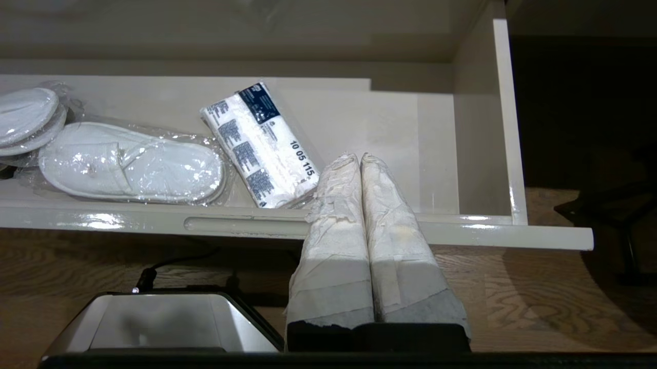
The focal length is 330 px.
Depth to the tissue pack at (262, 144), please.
~481 mm

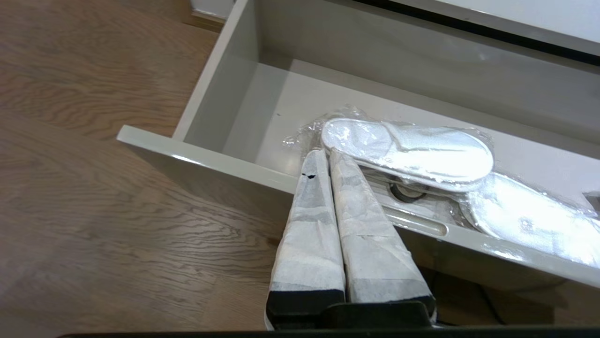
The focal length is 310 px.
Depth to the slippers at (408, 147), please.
~483 mm

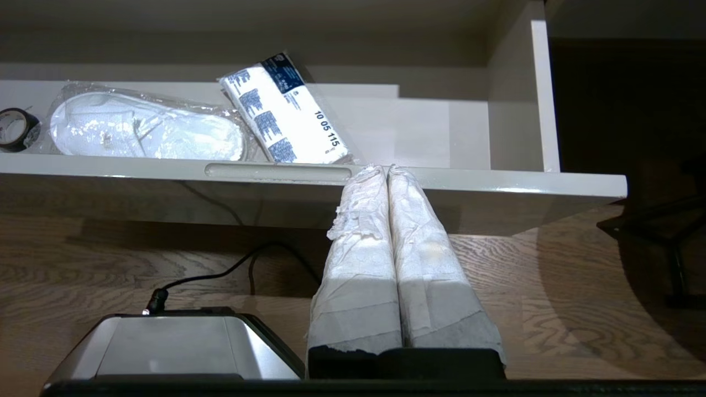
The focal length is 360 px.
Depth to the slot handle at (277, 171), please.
~309 mm

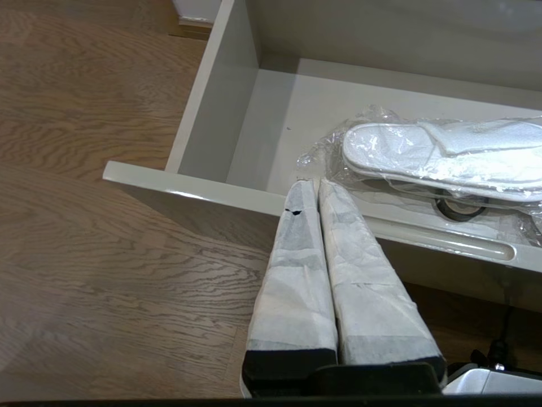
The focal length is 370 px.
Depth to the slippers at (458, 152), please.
~445 mm

